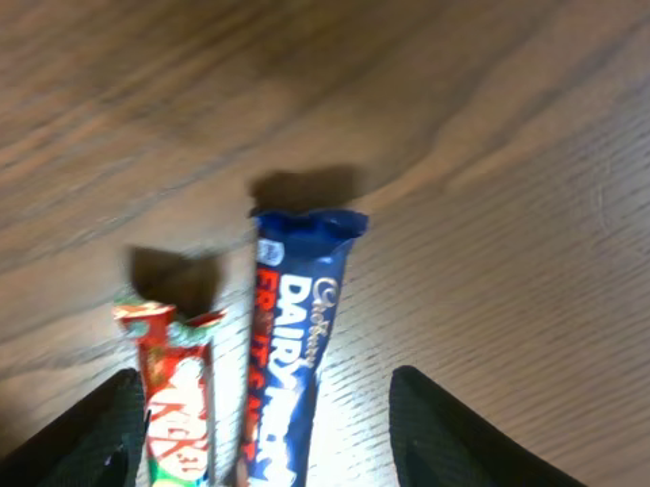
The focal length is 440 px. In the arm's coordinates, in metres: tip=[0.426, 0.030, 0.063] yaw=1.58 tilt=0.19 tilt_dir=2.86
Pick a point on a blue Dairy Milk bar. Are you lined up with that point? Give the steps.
Blue Dairy Milk bar: at (293, 325)
Spot straight below the gripper: (252, 299)
Gap right in the image ≈ 0.013 m
Gap up in the image ≈ -0.008 m
Image right, in the arm's axes = (cos(yaw), sin(yaw)) = (cos(1.58), sin(1.58)) = (-0.009, 1.000)
Image up, in the arm's axes = (-sin(yaw), cos(yaw)) = (-1.000, -0.009)
Move = gap right * image right + gap up * image up = 0.013 * (-0.009, 1.000) + (-0.008) * (-1.000, -0.009) = (0.008, 0.013) m
Target = tip + move = (0.426, 0.030) + (0.008, 0.013) = (0.434, 0.043) m
Length of the move = sqrt(0.008^2 + 0.013^2) = 0.015 m
Lined up (within 0.02 m)? 0.015 < 0.02, so yes
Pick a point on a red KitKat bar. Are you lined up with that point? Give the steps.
Red KitKat bar: at (176, 405)
Spot straight below the gripper: (252, 299)
Gap right in the image ≈ -0.027 m
Gap up in the image ≈ -0.039 m
Image right, in the arm's axes = (cos(yaw), sin(yaw)) = (cos(1.58), sin(1.58)) = (-0.009, 1.000)
Image up, in the arm's axes = (-sin(yaw), cos(yaw)) = (-1.000, -0.009)
Move = gap right * image right + gap up * image up = -0.027 * (-0.009, 1.000) + (-0.039) * (-1.000, -0.009) = (0.039, -0.027) m
Target = tip + move = (0.426, 0.030) + (0.039, -0.027) = (0.465, 0.003) m
Length of the move = sqrt(0.039^2 + (-0.027)^2) = 0.047 m
Lined up (within 0.02 m)? 0.047 >= 0.02, so no
